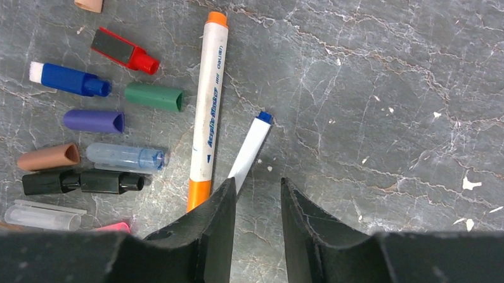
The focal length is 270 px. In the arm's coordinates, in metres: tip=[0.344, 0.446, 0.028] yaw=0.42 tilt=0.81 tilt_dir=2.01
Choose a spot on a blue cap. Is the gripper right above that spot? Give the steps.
Blue cap: at (265, 116)
Spot straight below the gripper: (258, 178)
Error right in the image: about 0.004 m
Error up in the image: about 0.036 m
Image right, in the arm's axes = (cos(yaw), sin(yaw)) = (cos(0.42), sin(0.42)) = (0.913, 0.408)
Image up, in the arm's axes = (-sin(yaw), cos(yaw)) = (-0.408, 0.913)
Move = error right * image right + error up * image up = 0.004 * (0.913, 0.408) + 0.036 * (-0.408, 0.913) = (-0.011, 0.035) m
Goal = tip + move = (0.344, 0.446) + (-0.011, 0.035) = (0.333, 0.481) m
Distance to move = sqrt((-0.011)^2 + 0.035^2) = 0.037 m
Lined up (within 0.02 m)? 0.037 >= 0.02, so no
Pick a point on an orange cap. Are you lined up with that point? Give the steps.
Orange cap: at (216, 17)
Spot straight below the gripper: (258, 178)
Error right in the image: about -0.023 m
Error up in the image: about 0.089 m
Image right, in the arm's axes = (cos(yaw), sin(yaw)) = (cos(0.42), sin(0.42)) = (0.913, 0.408)
Image up, in the arm's axes = (-sin(yaw), cos(yaw)) = (-0.408, 0.913)
Move = error right * image right + error up * image up = -0.023 * (0.913, 0.408) + 0.089 * (-0.408, 0.913) = (-0.057, 0.072) m
Goal = tip + move = (0.344, 0.446) + (-0.057, 0.072) = (0.287, 0.518) m
Distance to move = sqrt((-0.057)^2 + 0.072^2) = 0.092 m
Lined up (within 0.02 m)? 0.092 >= 0.02, so no
